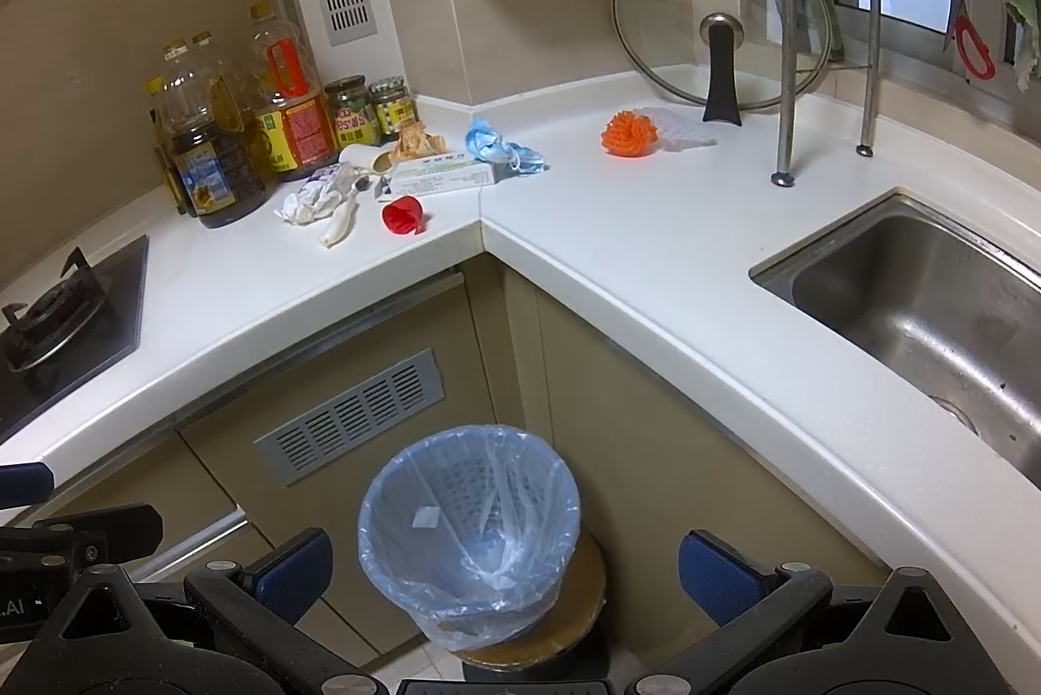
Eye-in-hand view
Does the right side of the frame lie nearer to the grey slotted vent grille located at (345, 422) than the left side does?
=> no
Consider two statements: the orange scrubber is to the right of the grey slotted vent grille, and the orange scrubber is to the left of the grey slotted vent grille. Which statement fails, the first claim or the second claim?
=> the second claim
